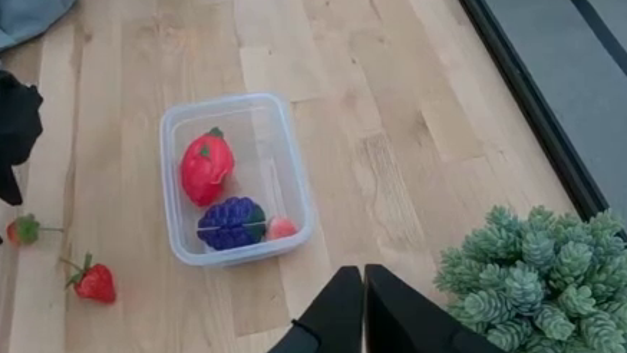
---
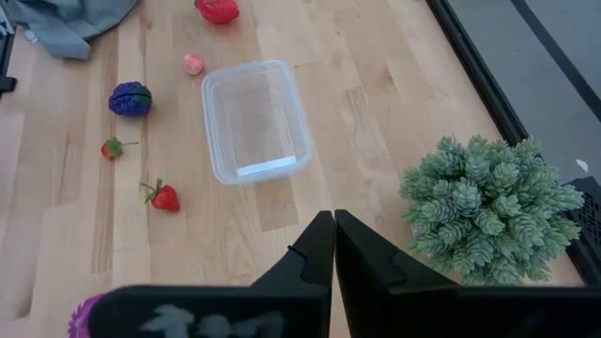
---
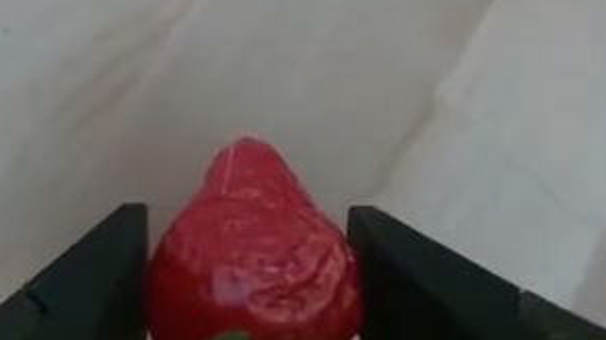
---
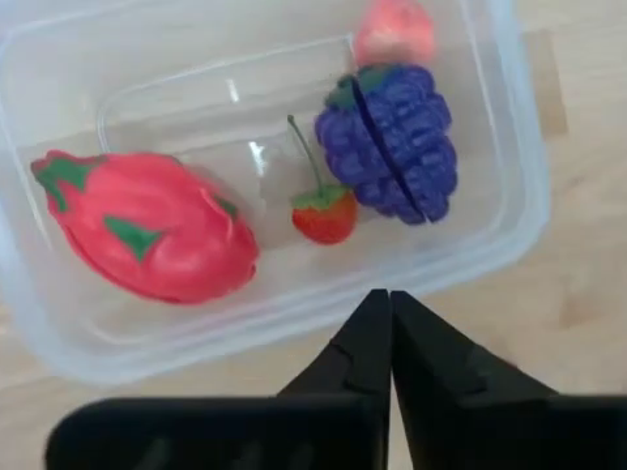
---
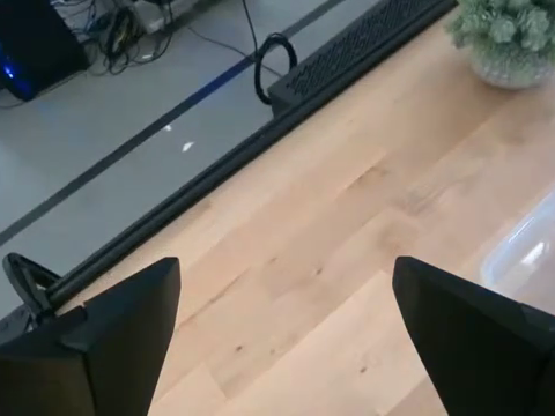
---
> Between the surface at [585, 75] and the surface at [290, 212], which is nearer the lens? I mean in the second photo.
The surface at [290, 212]
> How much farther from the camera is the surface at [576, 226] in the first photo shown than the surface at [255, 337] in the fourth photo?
12.1 cm
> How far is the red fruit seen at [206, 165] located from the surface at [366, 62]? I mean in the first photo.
Roughly 25.0 cm
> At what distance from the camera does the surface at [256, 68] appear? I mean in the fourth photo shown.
Roughly 17.9 cm
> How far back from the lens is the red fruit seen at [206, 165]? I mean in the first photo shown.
Roughly 42.7 cm
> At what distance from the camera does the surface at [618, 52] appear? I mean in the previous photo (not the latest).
Roughly 18.6 cm
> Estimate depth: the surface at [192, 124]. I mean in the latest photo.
Roughly 172.8 cm
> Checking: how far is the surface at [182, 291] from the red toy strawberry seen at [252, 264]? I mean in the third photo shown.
Roughly 1.0 cm
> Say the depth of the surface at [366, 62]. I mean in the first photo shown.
Roughly 56.8 cm
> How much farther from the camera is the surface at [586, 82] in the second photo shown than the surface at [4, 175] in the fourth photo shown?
127.5 cm
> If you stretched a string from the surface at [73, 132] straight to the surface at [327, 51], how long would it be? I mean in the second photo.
Roughly 40.7 cm
